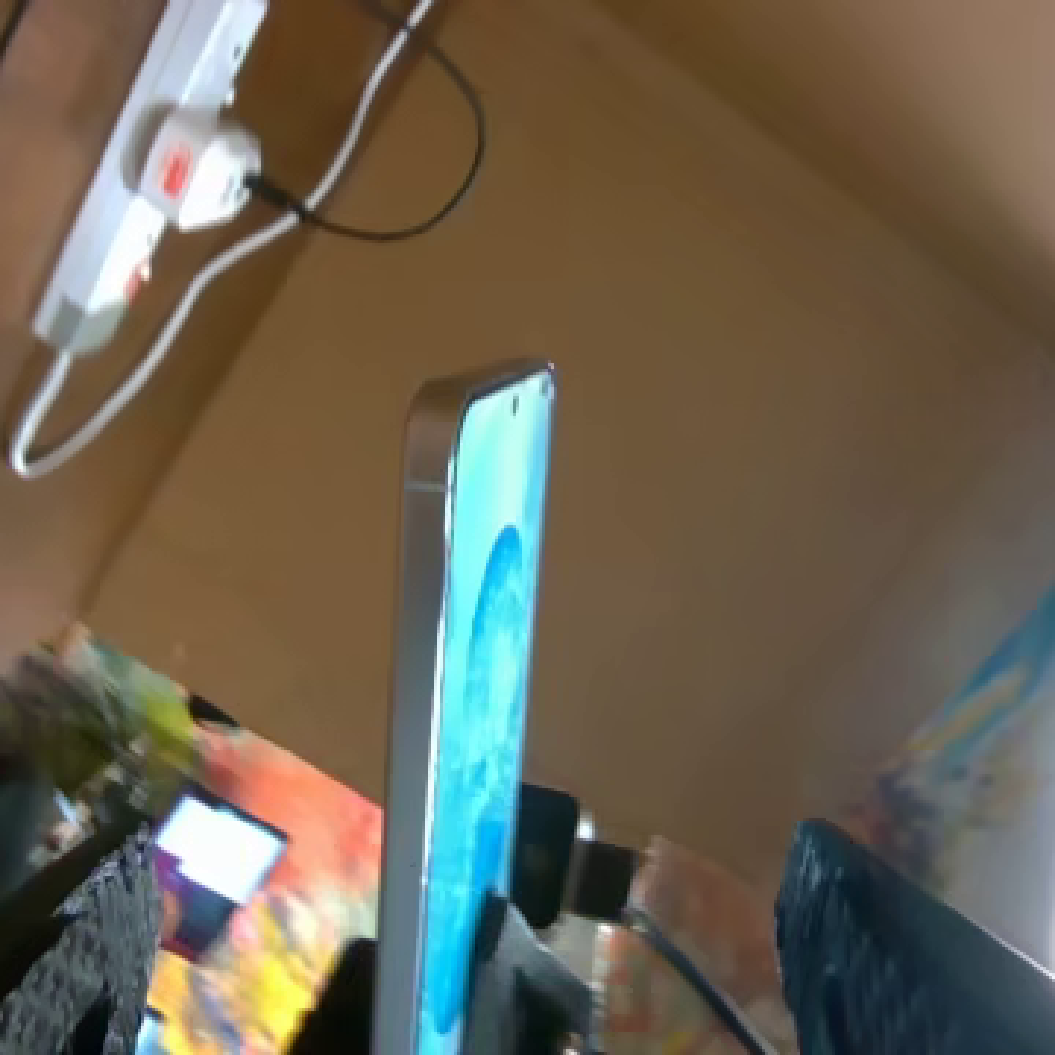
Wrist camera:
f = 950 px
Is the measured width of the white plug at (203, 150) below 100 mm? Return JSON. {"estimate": true}
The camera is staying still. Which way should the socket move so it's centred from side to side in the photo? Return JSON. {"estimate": "right"}
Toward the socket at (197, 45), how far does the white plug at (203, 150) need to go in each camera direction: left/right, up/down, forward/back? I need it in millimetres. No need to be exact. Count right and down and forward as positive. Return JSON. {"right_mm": 0, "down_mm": -44, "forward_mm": -10}
